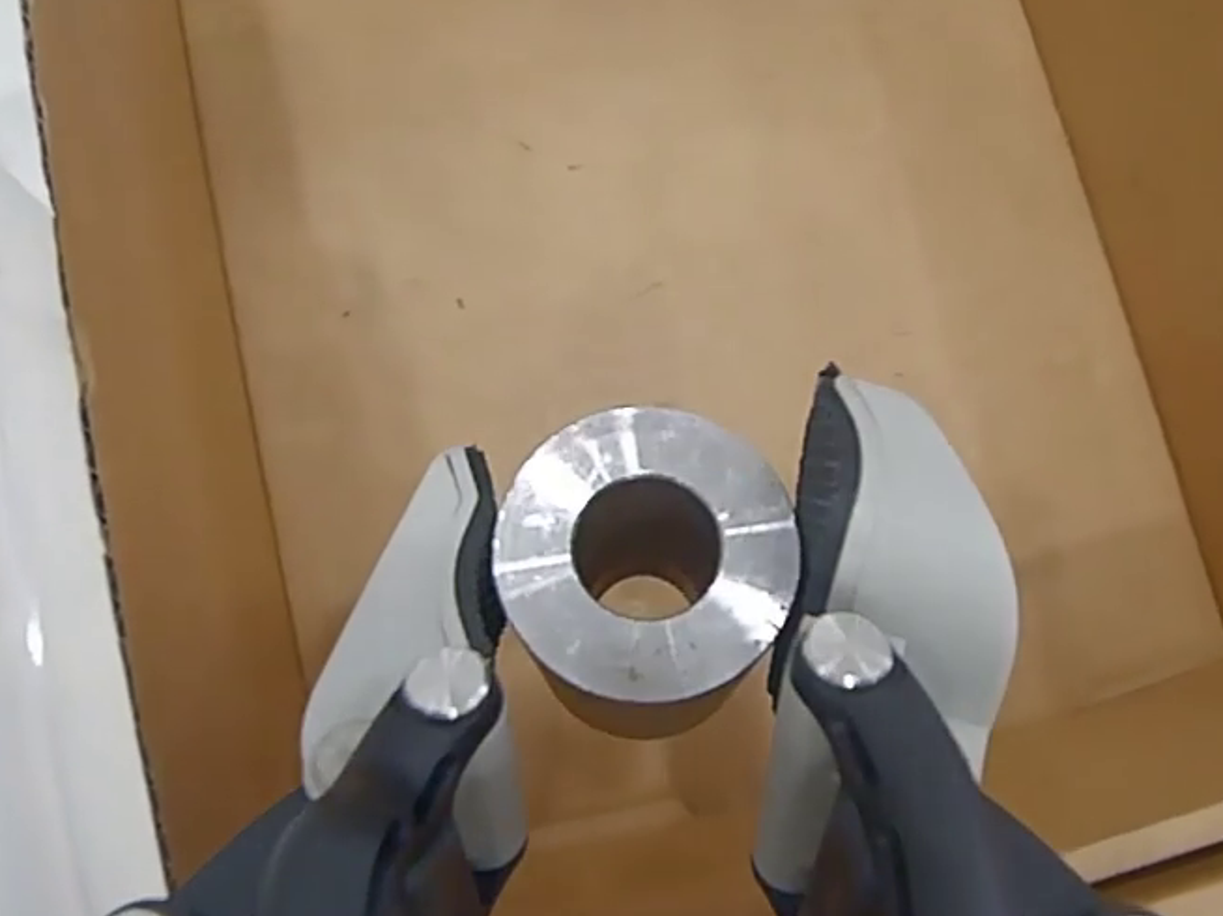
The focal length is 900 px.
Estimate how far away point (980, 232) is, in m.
0.209
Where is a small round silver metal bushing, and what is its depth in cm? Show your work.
Pixel: (597, 492)
Endpoints: (535, 451), (751, 666)
Size in the image = √((751 − 535)² + (666 − 451)²) = 305 px
True size ≈ 3.8 cm
Distance = focal length × true size / size in the image = 900 × 3.8 / 305 = 11.2 cm
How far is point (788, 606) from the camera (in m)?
0.109
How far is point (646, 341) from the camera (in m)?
0.202
